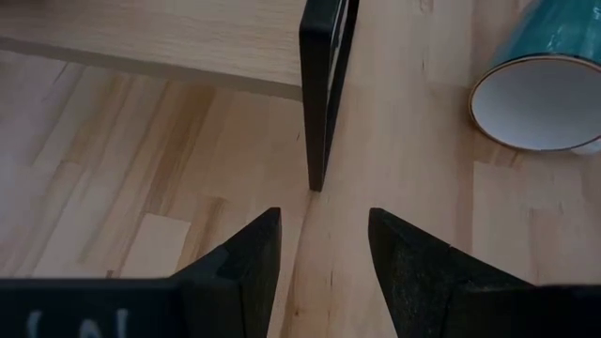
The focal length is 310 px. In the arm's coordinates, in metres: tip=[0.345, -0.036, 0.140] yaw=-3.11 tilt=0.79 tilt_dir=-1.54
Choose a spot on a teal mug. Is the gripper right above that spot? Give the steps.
Teal mug: at (535, 98)
Spot straight below the gripper: (317, 274)
Error right in the picture ≈ 0.170 m
Error up in the picture ≈ 0.122 m
Picture right, in the arm's axes = (cos(yaw), sin(yaw)) = (cos(-3.11), sin(-3.11)) = (-1.000, -0.032)
Picture up, in the arm's axes = (-sin(yaw), cos(yaw)) = (0.032, -1.000)
Move = error right * picture right + error up * picture up = 0.170 * (-1.000, -0.032) + 0.122 * (0.032, -1.000) = (-0.166, -0.127) m
Target = tip + move = (0.345, -0.036) + (-0.166, -0.127) = (0.179, -0.163) m
Distance to move = sqrt((-0.166)^2 + (-0.127)^2) = 0.209 m
Lined up (within 0.02 m)? 0.209 >= 0.02, so no
